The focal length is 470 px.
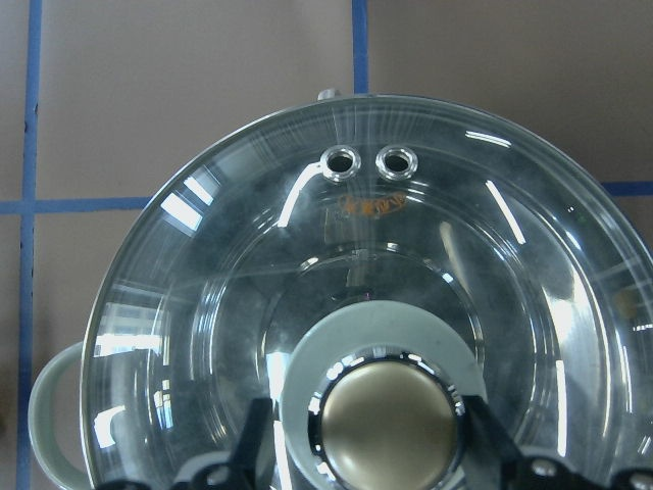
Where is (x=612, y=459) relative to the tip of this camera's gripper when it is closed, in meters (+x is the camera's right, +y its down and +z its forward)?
(0.100, 0.027, 0.026)

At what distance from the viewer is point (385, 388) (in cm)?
13.6

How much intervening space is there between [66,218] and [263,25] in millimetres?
199

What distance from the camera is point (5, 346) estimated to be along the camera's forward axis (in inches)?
13.12

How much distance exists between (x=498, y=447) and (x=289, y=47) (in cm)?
30.0

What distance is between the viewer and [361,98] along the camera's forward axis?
196mm

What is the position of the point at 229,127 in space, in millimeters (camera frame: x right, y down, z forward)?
(-74, -82, 336)

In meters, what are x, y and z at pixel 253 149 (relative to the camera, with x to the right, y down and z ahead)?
(-0.034, -0.039, 0.200)

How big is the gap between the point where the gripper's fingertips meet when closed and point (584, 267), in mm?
106

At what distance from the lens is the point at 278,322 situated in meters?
0.26

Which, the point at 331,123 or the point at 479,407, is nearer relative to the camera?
the point at 479,407

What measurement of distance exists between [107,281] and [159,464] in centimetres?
8.0

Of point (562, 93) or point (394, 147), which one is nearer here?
point (394, 147)

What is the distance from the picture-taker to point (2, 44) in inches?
13.76

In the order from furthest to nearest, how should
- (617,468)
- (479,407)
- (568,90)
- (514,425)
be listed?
(568,90)
(514,425)
(617,468)
(479,407)

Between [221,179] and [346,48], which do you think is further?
[346,48]

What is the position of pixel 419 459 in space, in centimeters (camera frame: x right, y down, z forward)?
(2.4, 6.1, 13.2)

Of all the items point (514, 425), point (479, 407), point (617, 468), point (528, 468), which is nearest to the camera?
point (528, 468)

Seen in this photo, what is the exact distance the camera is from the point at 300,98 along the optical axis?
0.34m

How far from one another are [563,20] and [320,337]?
0.30 meters

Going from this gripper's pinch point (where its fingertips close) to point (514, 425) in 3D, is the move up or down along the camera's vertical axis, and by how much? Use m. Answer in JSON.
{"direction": "down", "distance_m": 0.020}

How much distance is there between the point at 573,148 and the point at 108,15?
34.8cm

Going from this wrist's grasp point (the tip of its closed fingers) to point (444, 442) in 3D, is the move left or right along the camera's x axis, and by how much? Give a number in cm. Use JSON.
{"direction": "right", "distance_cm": 2.1}

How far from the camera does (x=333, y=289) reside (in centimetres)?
26.7

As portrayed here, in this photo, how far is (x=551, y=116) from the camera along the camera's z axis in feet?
1.07

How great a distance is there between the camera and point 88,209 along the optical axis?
1.106 ft

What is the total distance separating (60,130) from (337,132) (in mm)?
248
